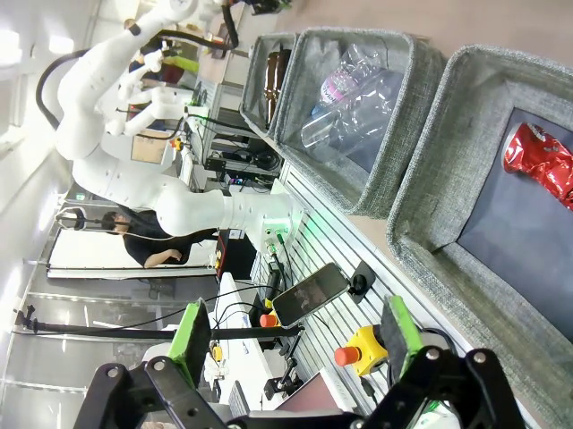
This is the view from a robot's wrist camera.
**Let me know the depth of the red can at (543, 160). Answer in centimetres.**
roughly 21cm

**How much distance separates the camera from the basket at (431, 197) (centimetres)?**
roughly 33cm

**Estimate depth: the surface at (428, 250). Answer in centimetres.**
roughly 34cm

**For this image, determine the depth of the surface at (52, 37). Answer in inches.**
roughly 97in

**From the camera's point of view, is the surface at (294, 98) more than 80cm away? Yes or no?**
no

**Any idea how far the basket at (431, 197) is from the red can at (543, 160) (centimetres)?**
roughly 14cm

